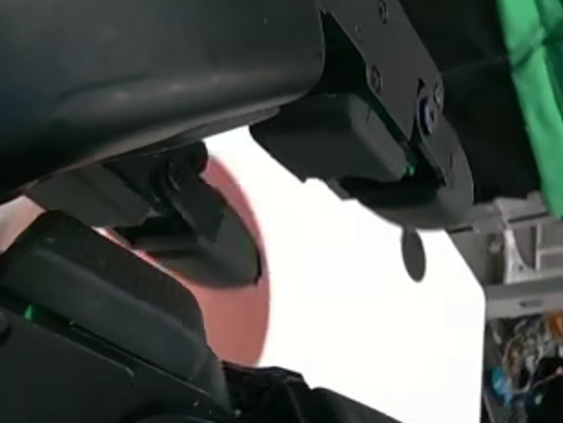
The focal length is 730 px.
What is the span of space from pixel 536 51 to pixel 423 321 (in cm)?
43.9

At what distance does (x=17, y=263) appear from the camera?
0.087m

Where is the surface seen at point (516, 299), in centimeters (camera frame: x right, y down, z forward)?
(48.8, 18.3, 146.0)

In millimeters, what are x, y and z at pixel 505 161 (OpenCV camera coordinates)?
(331, -74, 1054)

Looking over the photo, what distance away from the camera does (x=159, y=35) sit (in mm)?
74

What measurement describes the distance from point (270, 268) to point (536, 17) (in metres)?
0.609

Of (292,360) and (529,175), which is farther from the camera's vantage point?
(529,175)

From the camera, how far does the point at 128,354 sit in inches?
3.65

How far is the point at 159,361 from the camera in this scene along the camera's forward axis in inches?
3.72

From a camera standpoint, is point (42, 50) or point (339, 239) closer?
point (42, 50)

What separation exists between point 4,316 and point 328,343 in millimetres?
474

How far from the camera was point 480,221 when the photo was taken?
1168 millimetres

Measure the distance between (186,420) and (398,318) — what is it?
57.9 cm

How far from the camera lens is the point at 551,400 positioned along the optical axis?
2.534 m

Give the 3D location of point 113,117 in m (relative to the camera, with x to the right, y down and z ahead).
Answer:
(-0.016, -0.009, 0.072)

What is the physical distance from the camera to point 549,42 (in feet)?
3.179

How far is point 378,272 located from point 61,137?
22.83 inches

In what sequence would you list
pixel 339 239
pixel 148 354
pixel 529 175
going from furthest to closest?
pixel 529 175, pixel 339 239, pixel 148 354

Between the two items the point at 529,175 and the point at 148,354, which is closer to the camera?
the point at 148,354

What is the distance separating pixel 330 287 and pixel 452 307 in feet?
0.827

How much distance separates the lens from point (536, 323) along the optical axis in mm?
2612

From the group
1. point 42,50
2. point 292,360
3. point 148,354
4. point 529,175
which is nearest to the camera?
point 42,50

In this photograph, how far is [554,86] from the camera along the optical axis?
98.0 cm
